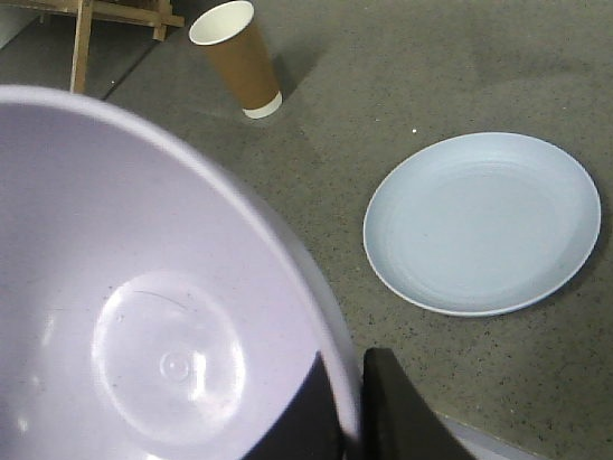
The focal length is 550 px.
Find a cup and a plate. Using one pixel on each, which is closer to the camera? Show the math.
Cup: pixel (227, 34), depth ~ 73.5 cm
Plate: pixel (483, 223), depth ~ 54.8 cm
Comparison: 54.8 < 73.5
Closer to the camera: plate
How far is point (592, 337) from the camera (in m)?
0.458
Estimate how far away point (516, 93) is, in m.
0.658
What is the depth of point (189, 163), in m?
0.107
